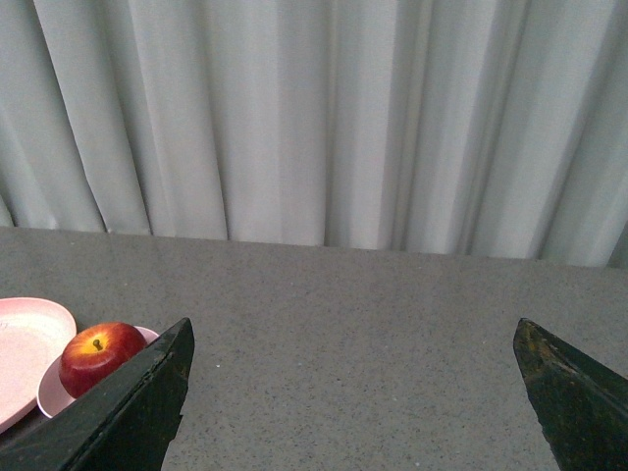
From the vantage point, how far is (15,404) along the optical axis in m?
0.408

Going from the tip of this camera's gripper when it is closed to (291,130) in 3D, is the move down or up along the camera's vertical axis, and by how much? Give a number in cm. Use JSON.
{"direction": "up", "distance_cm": 18.8}

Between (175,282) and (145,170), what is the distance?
0.207m

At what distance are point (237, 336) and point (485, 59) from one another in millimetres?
497

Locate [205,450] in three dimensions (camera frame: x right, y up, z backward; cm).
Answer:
(-10.4, -20.2, -37.2)

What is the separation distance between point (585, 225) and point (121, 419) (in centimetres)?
75.8

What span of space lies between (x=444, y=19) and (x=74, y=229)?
2.347ft

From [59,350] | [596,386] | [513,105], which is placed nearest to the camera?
[596,386]

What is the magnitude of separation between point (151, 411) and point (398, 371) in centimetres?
41.3

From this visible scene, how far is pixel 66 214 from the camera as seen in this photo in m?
0.702

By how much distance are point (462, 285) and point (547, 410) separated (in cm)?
54.2

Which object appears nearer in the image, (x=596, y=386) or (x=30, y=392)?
(x=596, y=386)

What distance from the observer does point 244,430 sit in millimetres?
391

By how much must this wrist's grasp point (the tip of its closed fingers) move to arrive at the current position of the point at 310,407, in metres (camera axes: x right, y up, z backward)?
(-0.012, -0.155, -0.312)

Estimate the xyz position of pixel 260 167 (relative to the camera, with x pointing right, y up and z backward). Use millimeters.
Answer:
(-87, 118, -630)

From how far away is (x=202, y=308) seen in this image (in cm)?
54.8

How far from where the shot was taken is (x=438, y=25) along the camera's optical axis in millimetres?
539

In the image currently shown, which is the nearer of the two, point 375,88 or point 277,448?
point 277,448

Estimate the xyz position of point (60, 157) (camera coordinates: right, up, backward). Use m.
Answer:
(-0.418, 0.136, -0.637)

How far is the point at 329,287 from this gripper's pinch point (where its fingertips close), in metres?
0.490

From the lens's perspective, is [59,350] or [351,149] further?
[351,149]

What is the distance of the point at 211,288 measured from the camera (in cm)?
58.5

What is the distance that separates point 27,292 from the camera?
577mm

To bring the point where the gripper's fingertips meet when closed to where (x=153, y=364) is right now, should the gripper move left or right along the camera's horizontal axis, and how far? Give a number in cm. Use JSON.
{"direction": "left", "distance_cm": 4.1}

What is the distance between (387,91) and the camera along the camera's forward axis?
0.555 metres

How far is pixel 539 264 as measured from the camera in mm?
649

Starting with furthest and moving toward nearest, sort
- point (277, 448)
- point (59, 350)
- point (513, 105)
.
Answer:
point (513, 105) > point (59, 350) > point (277, 448)
